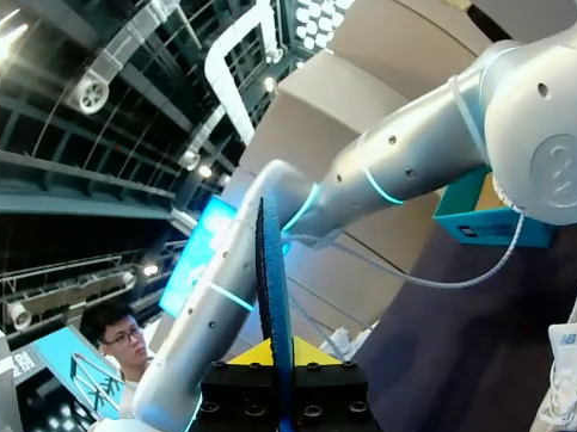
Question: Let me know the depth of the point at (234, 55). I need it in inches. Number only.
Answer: 267.9

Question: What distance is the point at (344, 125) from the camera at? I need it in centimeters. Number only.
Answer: 165.7

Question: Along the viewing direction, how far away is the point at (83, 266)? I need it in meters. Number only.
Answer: 6.297

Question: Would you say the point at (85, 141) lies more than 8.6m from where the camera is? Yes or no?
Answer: no

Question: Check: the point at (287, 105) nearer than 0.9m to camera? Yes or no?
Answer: no

